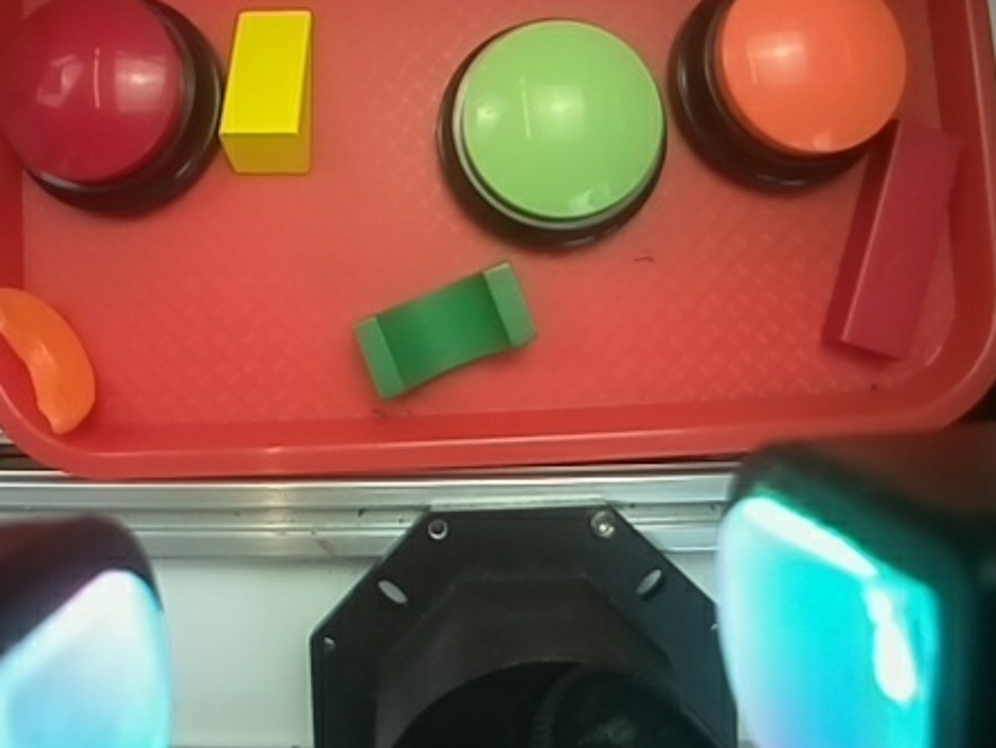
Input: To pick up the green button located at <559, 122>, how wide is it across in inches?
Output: I'd put it at 3.0 inches.
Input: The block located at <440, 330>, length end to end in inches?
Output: That's around 2.4 inches.
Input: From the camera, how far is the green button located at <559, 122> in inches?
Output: 10.3 inches from the camera.
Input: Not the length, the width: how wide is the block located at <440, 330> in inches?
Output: Around 1.2 inches, I'd say.
